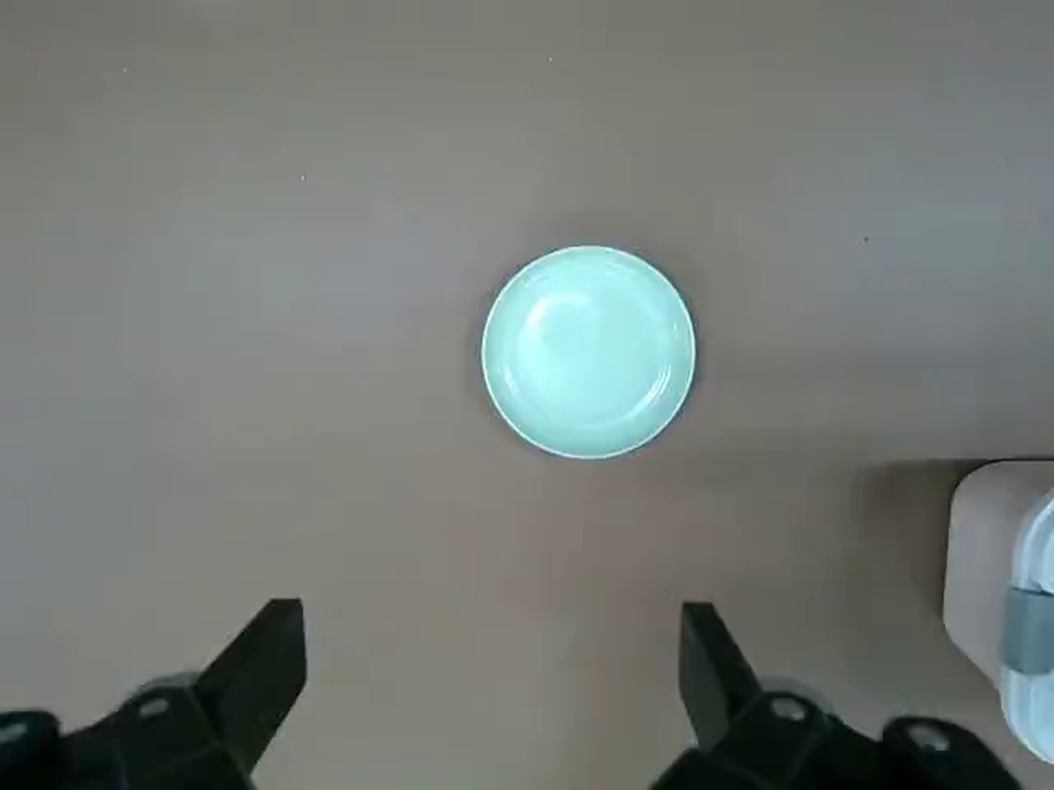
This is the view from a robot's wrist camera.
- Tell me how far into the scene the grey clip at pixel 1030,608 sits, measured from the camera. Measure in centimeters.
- The depth is 47.3 cm.
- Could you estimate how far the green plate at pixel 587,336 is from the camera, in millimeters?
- Its depth is about 610 mm.
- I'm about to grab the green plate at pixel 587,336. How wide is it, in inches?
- My estimate is 7.8 in.
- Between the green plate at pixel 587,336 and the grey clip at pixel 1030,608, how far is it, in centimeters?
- I get 40.9 cm.
